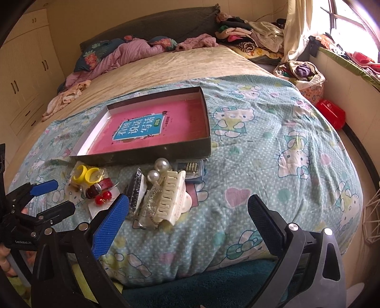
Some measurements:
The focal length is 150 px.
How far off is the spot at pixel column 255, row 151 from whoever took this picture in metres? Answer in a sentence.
The camera sees the spot at pixel column 255, row 151 at a depth of 0.23 m.
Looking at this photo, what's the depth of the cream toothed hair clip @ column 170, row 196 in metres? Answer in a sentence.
The distance from the camera to the cream toothed hair clip @ column 170, row 196 comes out to 0.18 m.
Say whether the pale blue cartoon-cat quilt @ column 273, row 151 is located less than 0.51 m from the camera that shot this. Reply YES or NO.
YES
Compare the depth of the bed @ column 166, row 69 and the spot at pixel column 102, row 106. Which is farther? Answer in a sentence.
In terms of distance to the camera, between the bed @ column 166, row 69 and the spot at pixel column 102, row 106 the larger belongs to the bed @ column 166, row 69.
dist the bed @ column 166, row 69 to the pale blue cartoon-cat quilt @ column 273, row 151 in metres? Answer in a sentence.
Measured point to point, the bed @ column 166, row 69 and the pale blue cartoon-cat quilt @ column 273, row 151 are 0.71 m apart.
